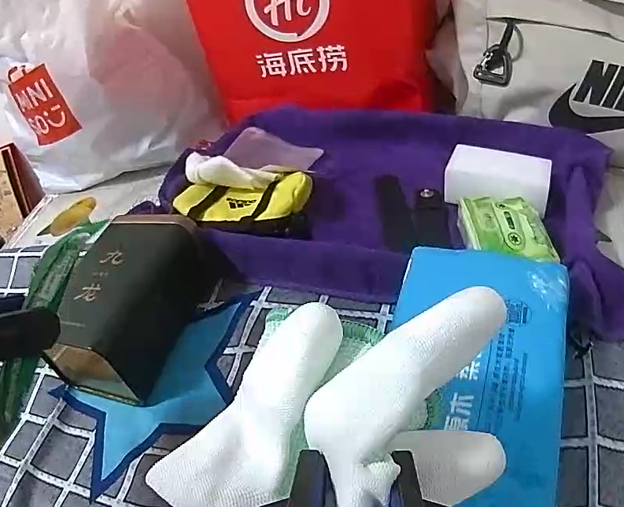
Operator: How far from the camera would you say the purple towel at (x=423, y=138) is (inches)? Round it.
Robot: 17 in
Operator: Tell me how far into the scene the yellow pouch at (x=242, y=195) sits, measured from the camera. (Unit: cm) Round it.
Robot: 40 cm
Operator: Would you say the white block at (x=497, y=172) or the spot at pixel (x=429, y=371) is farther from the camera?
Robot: the white block at (x=497, y=172)
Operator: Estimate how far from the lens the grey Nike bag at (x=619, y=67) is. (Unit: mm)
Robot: 337 mm
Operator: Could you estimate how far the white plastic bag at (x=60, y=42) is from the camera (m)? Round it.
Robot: 0.41 m
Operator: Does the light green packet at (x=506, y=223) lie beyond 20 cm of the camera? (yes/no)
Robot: yes
